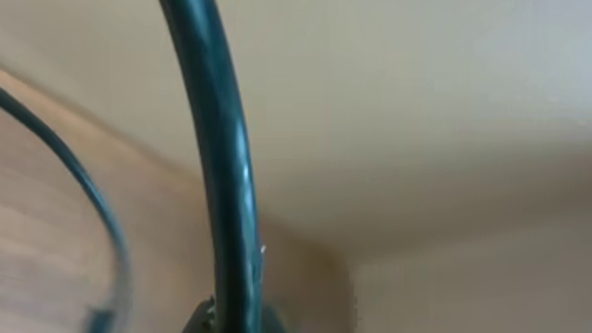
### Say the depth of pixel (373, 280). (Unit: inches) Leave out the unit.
40.4

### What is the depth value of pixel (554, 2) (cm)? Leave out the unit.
50.4

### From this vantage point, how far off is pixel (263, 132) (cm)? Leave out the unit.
66.6

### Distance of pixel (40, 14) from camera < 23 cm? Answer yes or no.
No.

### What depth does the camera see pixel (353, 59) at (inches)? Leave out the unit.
21.9

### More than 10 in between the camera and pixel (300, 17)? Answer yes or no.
Yes.

